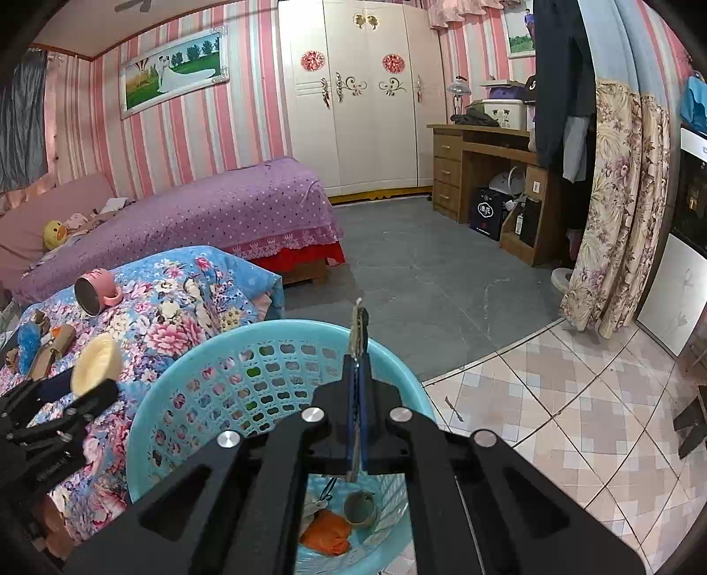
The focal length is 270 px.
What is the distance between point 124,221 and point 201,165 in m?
1.63

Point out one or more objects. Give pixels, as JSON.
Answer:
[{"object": "orange scrap", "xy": [327, 533]}, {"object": "small cardboard ring", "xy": [360, 508]}]

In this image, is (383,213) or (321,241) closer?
(321,241)

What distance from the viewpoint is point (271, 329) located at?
0.27 meters

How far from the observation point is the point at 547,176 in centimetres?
101.6

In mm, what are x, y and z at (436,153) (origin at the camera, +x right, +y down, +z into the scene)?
(652, -1080, 1892)

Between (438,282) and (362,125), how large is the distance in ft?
5.74

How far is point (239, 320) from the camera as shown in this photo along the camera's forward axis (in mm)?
431

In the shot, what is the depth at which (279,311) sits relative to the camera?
683mm

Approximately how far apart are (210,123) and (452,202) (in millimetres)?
2531

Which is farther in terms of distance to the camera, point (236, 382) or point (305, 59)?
point (305, 59)

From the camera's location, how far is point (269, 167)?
5.757ft

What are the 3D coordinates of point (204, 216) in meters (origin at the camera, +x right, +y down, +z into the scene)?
(-0.590, -0.294, 0.932)

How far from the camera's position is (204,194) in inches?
46.05

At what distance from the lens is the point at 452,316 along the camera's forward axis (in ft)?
3.38

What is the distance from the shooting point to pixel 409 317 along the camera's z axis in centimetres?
105.4

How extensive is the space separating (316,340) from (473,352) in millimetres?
764

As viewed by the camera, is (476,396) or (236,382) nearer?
(236,382)
